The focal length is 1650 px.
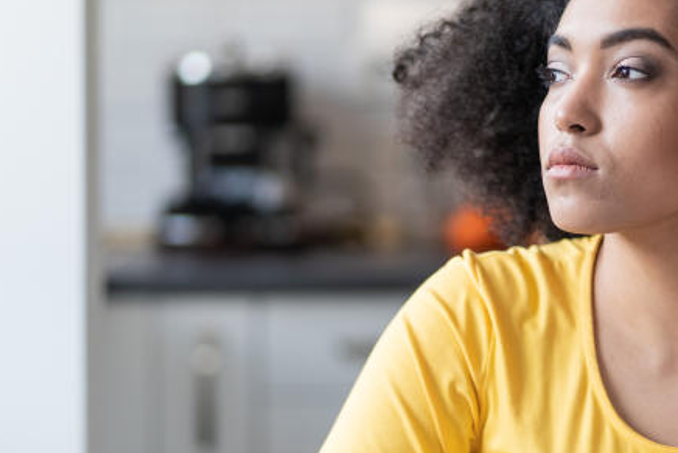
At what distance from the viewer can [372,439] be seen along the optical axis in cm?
137

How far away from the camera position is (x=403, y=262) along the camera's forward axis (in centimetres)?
299

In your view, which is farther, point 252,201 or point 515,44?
point 252,201

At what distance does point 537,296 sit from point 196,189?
1.88 metres

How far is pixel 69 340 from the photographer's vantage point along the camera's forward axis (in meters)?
2.33

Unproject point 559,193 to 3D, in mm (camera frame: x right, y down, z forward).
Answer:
(180, -27, 1347)

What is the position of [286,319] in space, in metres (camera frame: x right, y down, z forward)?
(-0.09, 0.16, 2.86)

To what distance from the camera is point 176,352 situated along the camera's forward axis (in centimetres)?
286

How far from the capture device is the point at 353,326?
9.38 feet

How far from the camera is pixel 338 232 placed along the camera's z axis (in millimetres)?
3360

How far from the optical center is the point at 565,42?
1.40 metres

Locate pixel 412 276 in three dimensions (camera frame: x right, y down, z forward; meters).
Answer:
(0.13, 0.09, 2.83)

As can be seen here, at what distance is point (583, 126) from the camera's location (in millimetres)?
1349

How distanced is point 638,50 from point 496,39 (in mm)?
266

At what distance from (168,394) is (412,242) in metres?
0.76

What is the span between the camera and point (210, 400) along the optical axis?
2.86 meters

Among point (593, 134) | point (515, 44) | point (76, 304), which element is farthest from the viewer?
point (76, 304)

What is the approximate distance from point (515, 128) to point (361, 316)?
1.26 metres

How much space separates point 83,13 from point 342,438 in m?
1.08

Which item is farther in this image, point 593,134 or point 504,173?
point 504,173

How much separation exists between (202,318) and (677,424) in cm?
157

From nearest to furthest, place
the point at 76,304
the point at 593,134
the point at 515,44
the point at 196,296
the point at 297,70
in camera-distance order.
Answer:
the point at 593,134 < the point at 515,44 < the point at 76,304 < the point at 196,296 < the point at 297,70
